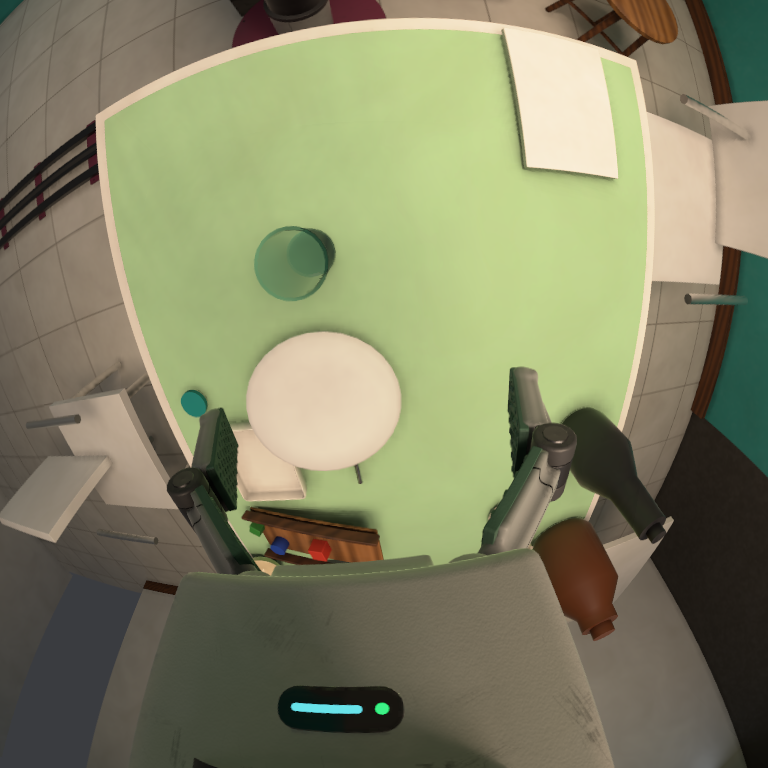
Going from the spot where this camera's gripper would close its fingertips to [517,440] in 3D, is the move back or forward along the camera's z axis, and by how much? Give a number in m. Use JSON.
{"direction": "back", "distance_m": 0.045}

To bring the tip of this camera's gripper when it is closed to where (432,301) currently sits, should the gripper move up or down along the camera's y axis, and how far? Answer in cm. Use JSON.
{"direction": "up", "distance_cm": 13.8}

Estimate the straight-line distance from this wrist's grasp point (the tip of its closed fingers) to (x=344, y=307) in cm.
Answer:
36.6

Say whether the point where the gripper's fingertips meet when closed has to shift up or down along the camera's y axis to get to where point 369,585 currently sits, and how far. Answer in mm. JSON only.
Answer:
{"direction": "down", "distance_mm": 24}

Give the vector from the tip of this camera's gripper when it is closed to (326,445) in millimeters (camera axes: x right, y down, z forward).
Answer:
(-89, 93, 401)

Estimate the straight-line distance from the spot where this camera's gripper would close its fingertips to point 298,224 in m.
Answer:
0.385

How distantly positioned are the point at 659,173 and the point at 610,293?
0.585 meters

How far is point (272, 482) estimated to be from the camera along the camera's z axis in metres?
0.643

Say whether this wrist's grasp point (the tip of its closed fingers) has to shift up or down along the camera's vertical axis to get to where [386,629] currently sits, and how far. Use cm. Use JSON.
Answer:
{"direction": "down", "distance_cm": 2.8}

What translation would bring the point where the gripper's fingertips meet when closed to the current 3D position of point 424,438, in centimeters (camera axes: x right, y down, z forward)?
(8.4, 8.9, 45.7)

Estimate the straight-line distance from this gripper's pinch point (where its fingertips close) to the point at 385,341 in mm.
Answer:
376

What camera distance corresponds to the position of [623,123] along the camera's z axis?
346mm

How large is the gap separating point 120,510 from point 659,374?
142.90 inches

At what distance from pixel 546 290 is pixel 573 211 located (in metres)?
0.144

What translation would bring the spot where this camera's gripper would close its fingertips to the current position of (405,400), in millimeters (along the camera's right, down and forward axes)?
(46, 16, 418)

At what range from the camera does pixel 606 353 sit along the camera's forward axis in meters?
0.548

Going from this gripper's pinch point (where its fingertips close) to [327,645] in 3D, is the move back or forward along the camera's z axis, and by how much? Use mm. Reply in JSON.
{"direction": "back", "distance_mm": 115}

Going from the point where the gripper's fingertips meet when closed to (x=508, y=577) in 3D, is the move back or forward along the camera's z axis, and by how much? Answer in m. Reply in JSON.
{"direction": "back", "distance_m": 0.108}

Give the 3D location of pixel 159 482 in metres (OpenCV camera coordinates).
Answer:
(-0.832, 0.365, 1.011)

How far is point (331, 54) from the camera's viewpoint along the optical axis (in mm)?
311
